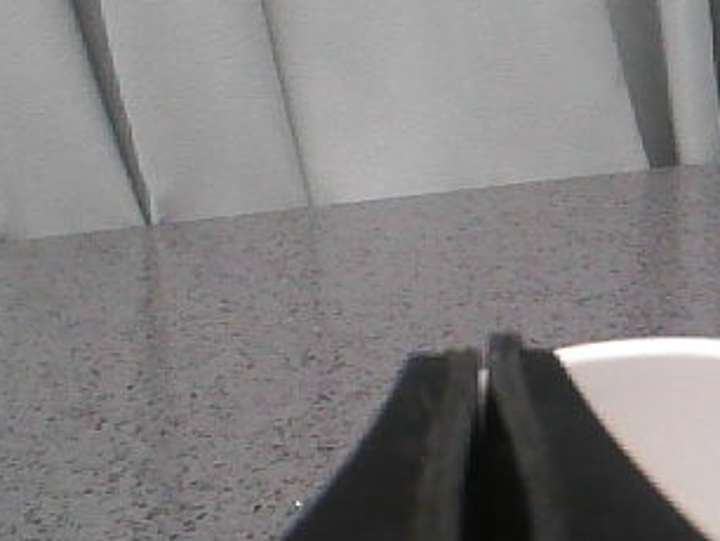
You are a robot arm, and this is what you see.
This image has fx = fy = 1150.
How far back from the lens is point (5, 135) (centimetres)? 63.9 centimetres
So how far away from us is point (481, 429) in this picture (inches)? 4.4 inches
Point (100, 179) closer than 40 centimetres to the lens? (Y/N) N
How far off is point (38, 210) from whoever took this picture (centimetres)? 65.8 centimetres
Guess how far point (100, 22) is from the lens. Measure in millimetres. 621 millimetres
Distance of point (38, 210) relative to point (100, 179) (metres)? 0.039 metres
